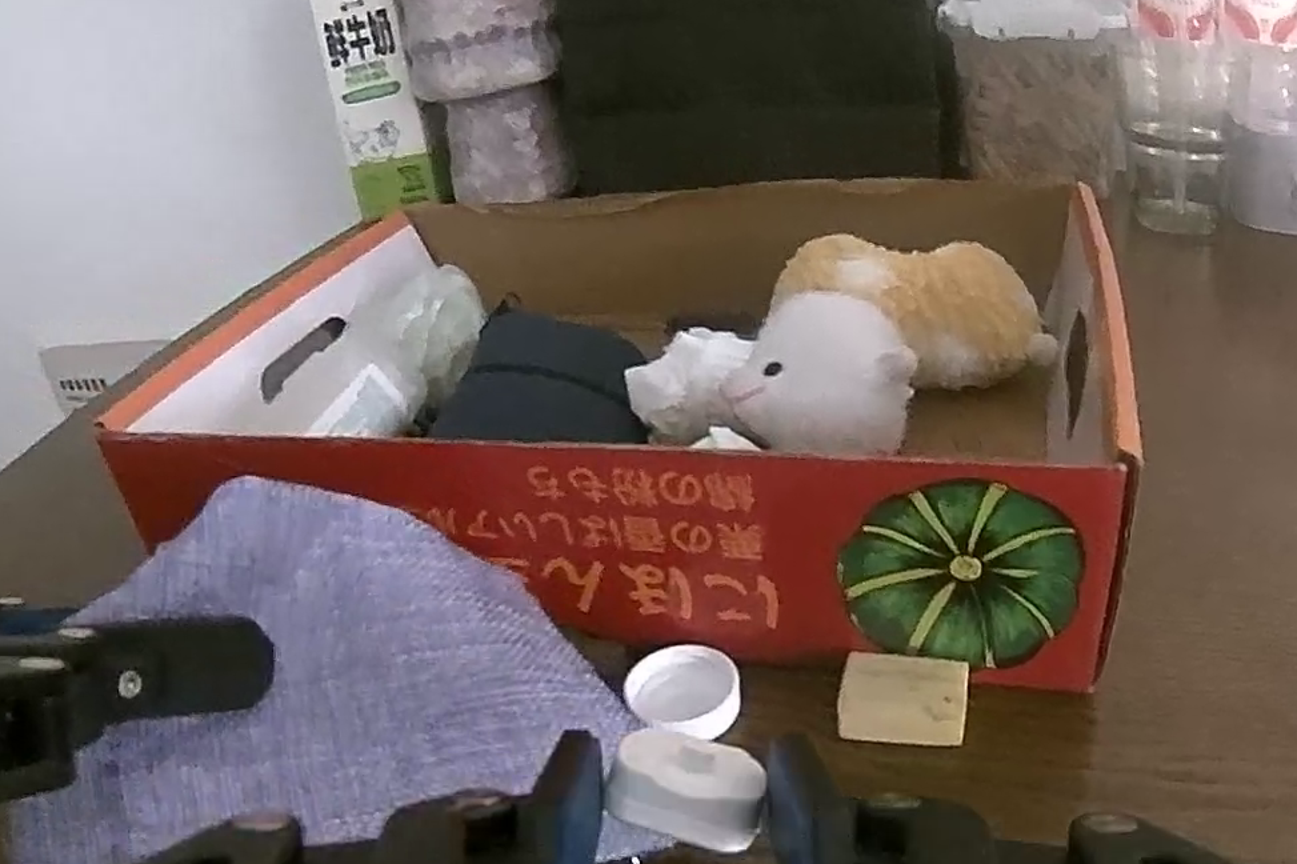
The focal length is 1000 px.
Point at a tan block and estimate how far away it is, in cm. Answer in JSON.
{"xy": [904, 700], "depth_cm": 24.1}
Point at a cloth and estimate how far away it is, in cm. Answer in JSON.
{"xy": [364, 614], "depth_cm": 19.5}
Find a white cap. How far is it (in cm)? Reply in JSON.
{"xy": [684, 690], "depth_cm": 26.0}
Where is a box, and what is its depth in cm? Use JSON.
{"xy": [684, 534], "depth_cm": 25.1}
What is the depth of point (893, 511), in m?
0.228
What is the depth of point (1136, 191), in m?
0.541
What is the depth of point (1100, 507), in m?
0.211
